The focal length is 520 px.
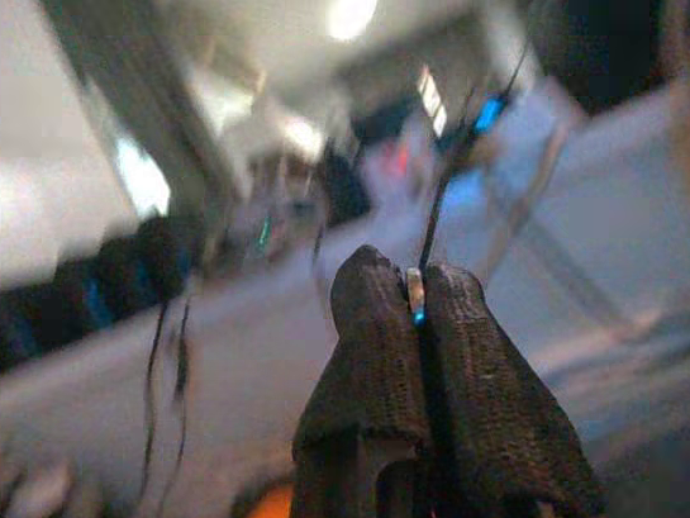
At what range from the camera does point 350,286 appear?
8.6cm

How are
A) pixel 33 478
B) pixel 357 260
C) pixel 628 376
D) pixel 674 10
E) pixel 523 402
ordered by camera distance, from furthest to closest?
pixel 33 478
pixel 628 376
pixel 674 10
pixel 357 260
pixel 523 402

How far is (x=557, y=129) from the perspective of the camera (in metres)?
0.43

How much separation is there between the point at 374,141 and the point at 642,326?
31.9 cm

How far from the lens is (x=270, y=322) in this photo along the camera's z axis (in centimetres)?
51.6

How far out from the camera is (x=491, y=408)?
60 millimetres

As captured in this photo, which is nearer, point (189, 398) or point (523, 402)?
point (523, 402)

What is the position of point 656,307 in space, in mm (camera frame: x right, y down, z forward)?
(295, 46, 469)

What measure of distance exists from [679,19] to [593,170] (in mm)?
132

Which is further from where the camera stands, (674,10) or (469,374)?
(674,10)

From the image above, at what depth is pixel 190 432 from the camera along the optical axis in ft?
1.80

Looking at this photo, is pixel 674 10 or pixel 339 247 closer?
pixel 674 10

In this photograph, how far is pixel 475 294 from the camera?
3.24 inches

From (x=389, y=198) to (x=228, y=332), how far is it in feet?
0.70

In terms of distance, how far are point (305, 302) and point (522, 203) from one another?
0.22 metres

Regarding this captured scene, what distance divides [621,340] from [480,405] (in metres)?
0.49

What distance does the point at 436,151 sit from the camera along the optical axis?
495mm

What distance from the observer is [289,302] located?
505 mm

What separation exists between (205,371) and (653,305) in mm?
447

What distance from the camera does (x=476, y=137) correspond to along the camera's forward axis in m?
0.47

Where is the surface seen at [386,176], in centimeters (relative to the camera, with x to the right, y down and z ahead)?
(4.3, -8.5, 53.1)

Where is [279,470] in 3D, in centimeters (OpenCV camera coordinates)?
(-6.7, 21.8, 52.9)

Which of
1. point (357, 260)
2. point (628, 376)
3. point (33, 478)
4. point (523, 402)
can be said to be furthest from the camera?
point (33, 478)
